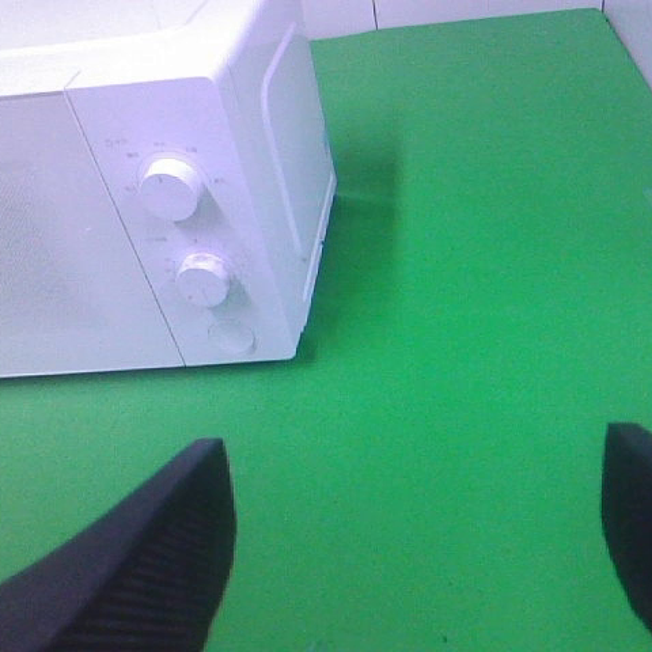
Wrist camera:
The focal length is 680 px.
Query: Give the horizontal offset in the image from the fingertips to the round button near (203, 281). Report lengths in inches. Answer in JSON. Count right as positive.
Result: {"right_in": -5.3}
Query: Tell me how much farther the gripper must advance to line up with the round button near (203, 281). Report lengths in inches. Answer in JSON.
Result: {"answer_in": 13.8}
